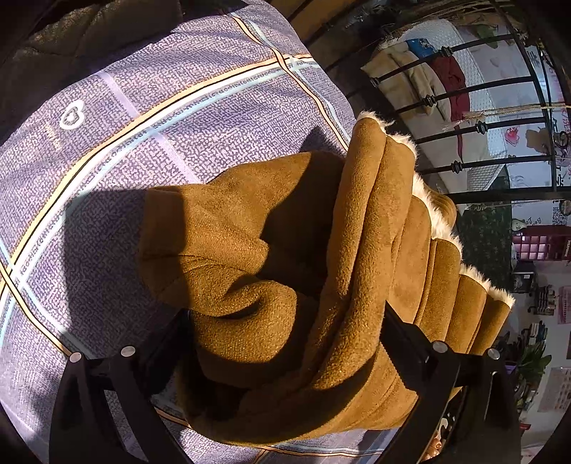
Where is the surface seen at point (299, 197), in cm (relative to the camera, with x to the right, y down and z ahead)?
(1.0, -2.9, 14.9)

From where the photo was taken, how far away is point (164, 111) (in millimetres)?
125

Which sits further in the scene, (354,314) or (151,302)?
(151,302)

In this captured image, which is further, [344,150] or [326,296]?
[344,150]

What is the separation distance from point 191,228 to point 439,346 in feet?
0.413

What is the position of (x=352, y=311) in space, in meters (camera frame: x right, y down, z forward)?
(0.029, 0.031, 0.090)

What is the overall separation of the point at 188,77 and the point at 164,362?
0.195 metres

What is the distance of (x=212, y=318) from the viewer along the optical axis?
95 mm

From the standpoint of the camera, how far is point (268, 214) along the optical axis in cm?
14.2

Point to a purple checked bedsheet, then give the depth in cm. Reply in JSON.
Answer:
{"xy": [143, 125], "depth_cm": 11.8}

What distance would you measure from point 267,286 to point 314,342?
0.034 metres

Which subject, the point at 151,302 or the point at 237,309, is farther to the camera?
the point at 151,302

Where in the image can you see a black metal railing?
(475, 129)

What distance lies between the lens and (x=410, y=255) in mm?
155

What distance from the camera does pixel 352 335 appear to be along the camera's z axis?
85 millimetres

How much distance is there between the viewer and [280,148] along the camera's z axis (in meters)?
0.178

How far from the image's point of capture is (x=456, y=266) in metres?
0.183

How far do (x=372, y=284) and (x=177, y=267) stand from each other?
95 millimetres

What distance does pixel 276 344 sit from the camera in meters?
0.091

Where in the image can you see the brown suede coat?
(321, 271)
